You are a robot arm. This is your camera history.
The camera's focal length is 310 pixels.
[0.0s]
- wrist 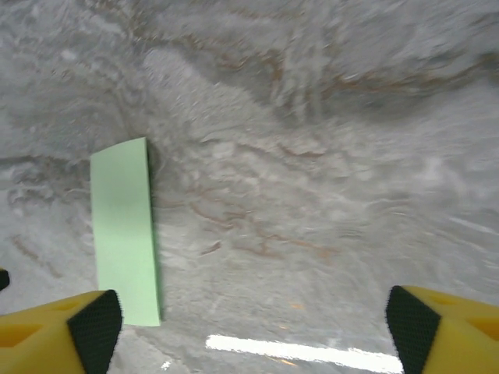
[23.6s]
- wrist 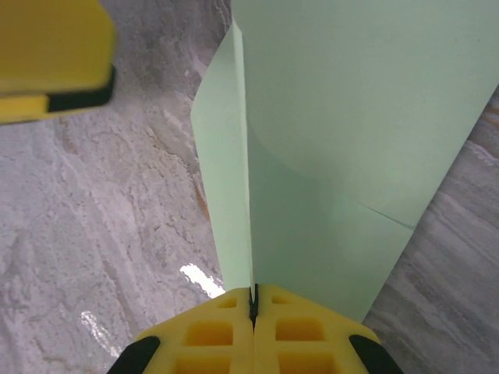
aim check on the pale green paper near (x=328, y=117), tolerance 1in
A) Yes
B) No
B) No
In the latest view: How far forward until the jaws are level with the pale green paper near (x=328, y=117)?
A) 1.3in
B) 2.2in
A) 1.3in
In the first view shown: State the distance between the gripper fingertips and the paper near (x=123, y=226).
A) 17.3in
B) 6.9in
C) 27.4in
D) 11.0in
D) 11.0in
